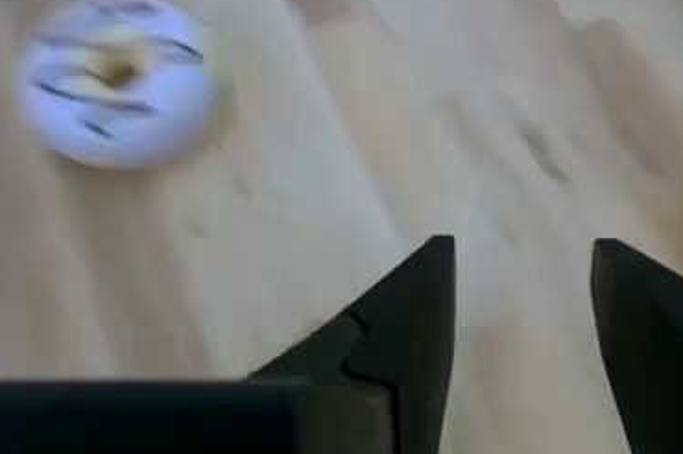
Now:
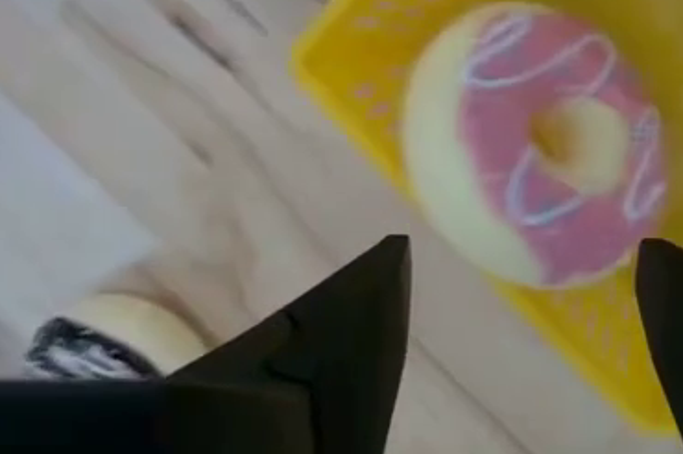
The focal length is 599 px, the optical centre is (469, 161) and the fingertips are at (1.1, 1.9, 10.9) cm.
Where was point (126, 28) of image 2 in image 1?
[486, 128]
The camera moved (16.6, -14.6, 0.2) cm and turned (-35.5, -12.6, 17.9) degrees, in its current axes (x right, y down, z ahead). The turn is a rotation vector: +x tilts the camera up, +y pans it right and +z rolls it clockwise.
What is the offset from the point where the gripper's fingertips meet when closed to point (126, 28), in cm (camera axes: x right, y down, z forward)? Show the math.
Match in image 1: (486, 128)
Lens distortion: small
Corrected for the turn = (486, 128) rotated by (35.5, 12.6, -17.9) degrees = (561, -353)
Disparity in x = 561 - 126 = 435 px
Pixels from centre = 561 - 469 = 92 px
Depth = (focal length * move right - pixels from centre * move ahead) / disparity = (599 * 16.6 - 92 * 0.2) / 435 = (9943.4 - 18.4) / 435 = 9925 / 435 = 22.8 cm
Right of the camera = (x - centre x) * depth / focal length = (126 - 469) * 22.8 / 599 = -13.1 cm
Down from the camera = (y - centre y) * depth / focal length = (28 - 161) * 22.8 / 599 = -5.1 cm
Offset = (right, down, depth) - fingertips = (-13.1, -5.1, 22.8) - (1.1, 1.9, 10.9) = (-14.2, -7.0, 11.9) cm
If I closed now, would that point be between the fingertips? no
